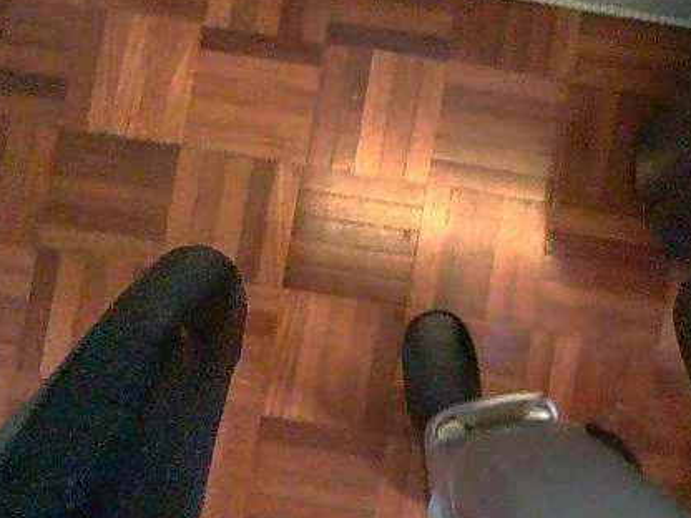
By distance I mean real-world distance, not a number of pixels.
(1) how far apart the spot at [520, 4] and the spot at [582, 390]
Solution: About 38.6 cm apart.
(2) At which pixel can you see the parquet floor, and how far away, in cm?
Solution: [211, 138], 68.0 cm
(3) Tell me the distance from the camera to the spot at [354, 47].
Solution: About 66.8 cm.
